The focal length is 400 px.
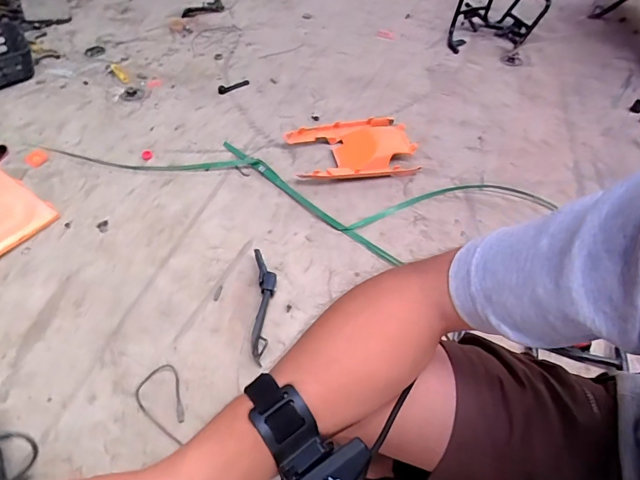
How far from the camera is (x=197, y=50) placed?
5.453 feet

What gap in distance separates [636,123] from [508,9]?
89.8 cm

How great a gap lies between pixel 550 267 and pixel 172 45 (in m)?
1.803

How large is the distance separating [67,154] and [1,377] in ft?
2.358

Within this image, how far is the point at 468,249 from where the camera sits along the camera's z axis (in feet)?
0.998

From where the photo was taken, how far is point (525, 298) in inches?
10.31

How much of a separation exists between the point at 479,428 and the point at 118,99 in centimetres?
151.0

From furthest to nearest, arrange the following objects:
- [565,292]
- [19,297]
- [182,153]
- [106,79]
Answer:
[106,79] → [182,153] → [19,297] → [565,292]

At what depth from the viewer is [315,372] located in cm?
28.1

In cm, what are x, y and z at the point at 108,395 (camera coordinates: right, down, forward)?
(-41.6, 30.4, 76.9)

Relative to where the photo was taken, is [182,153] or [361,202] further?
[182,153]

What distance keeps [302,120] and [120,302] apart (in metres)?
0.829

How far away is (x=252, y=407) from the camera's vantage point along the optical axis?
0.266 metres

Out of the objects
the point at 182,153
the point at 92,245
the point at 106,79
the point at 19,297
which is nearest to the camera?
the point at 19,297

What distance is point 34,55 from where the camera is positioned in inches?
62.47

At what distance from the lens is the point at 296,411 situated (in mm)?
265

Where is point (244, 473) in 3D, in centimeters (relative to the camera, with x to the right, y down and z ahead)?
(-4.8, 14.8, 25.1)

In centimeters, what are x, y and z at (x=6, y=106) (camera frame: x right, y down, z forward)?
(-111.0, -47.2, 137.8)

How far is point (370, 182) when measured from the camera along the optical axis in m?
1.148

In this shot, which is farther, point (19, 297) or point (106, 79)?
point (106, 79)

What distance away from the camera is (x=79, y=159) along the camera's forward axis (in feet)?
3.975

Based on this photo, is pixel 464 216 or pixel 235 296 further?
pixel 464 216

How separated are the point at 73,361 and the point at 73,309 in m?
0.128
